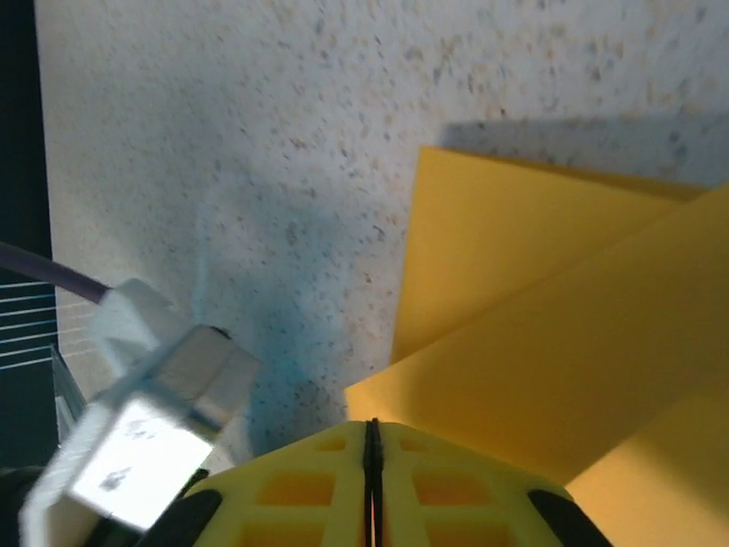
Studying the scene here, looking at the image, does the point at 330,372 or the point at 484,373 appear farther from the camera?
the point at 330,372

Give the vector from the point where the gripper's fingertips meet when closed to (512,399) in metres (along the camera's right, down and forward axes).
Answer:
(0.031, -0.008, 0.006)

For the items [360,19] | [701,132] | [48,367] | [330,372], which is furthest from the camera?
[48,367]

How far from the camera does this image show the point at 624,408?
0.276 feet

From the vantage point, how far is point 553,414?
93mm

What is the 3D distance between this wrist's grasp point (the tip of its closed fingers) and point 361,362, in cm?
5.9

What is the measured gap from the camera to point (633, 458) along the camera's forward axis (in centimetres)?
8.8

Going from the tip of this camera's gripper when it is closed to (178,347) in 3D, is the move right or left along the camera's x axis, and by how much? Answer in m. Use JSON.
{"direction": "left", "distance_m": 0.052}

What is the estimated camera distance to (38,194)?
0.510 metres

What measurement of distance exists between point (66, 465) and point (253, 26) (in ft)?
0.534

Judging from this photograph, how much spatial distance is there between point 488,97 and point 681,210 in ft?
0.167

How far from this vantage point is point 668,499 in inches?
3.34

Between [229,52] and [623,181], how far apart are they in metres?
0.168

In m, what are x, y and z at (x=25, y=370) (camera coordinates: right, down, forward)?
(-0.447, 0.122, 0.579)

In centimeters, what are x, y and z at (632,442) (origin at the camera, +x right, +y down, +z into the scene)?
(5.3, 3.3, 8.7)

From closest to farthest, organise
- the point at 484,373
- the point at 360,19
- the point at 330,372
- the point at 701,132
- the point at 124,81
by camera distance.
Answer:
1. the point at 701,132
2. the point at 484,373
3. the point at 360,19
4. the point at 330,372
5. the point at 124,81

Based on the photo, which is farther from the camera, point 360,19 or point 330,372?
point 330,372

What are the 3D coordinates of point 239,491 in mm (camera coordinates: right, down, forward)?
(-18, 30, 62)

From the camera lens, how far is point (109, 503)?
0.117 m

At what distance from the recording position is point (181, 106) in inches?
8.95

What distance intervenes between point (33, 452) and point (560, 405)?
0.770m

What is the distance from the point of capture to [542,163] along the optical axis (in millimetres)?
100

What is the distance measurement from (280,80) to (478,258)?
106mm

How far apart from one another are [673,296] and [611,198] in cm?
2.2

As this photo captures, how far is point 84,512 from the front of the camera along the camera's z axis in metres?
0.133

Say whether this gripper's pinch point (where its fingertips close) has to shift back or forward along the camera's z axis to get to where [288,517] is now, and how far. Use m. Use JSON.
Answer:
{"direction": "back", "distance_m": 0.036}

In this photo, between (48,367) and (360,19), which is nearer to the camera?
(360,19)
